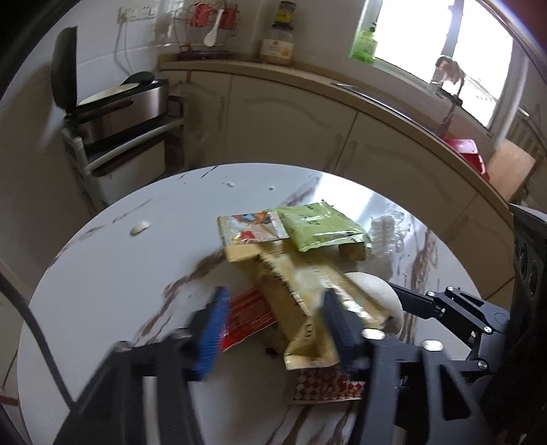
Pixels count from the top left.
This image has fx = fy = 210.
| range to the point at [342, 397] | 140 millimeters |
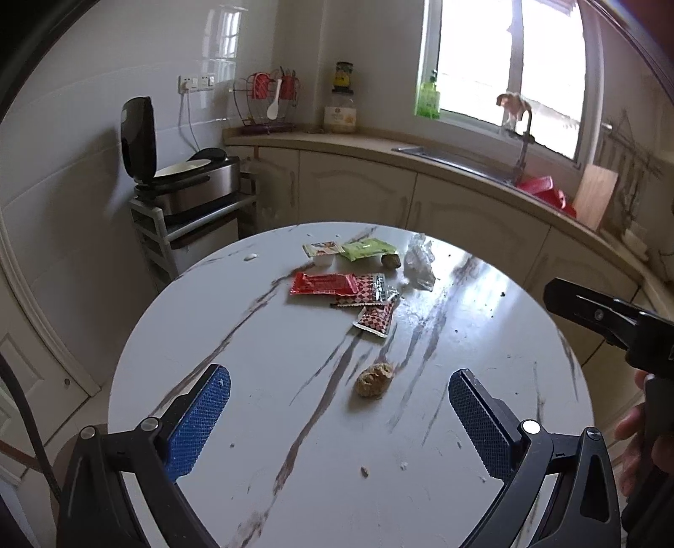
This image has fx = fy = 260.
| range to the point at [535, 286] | 739 millimeters |
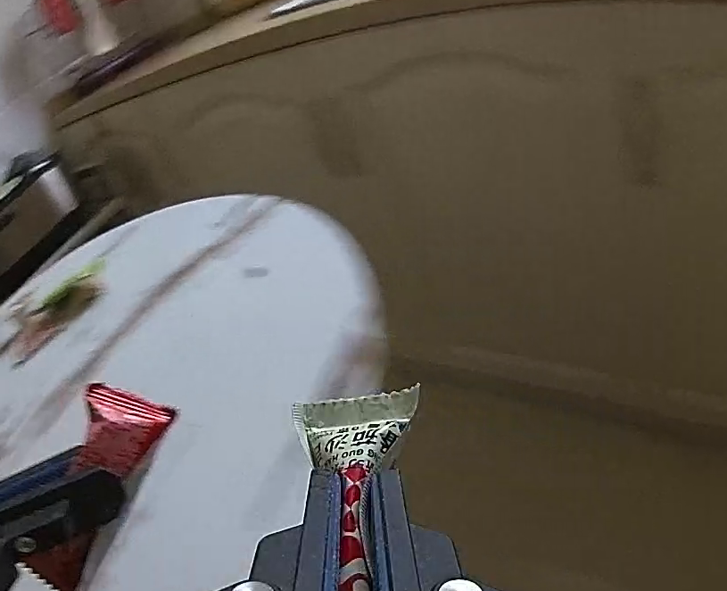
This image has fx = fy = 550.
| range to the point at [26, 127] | 1238 millimeters |
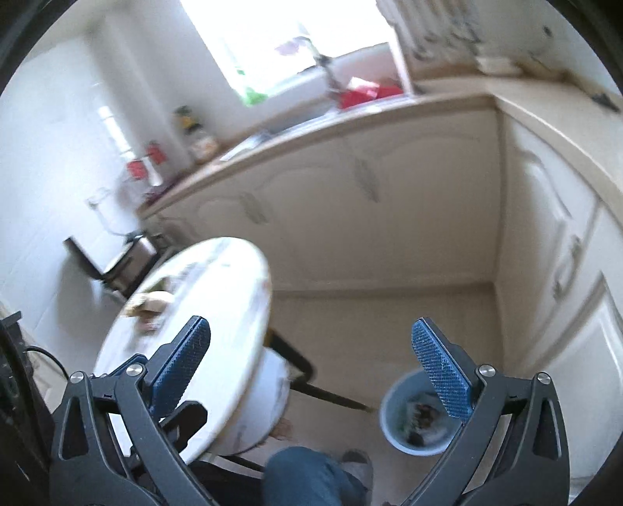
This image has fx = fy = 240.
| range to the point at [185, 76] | 1087 millimeters |
